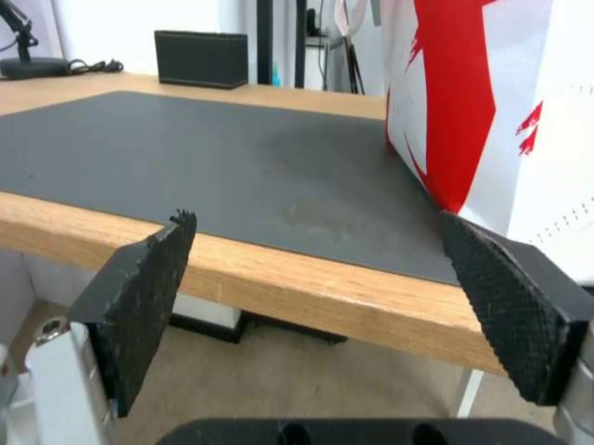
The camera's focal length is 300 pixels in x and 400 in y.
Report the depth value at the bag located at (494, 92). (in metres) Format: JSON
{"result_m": 0.187}

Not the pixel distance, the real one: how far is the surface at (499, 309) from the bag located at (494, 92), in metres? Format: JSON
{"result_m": 0.137}

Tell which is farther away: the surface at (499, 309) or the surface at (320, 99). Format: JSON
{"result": "surface at (320, 99)"}

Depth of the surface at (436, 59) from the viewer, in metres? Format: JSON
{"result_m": 0.226}

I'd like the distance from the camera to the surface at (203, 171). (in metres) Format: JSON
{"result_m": 0.343}

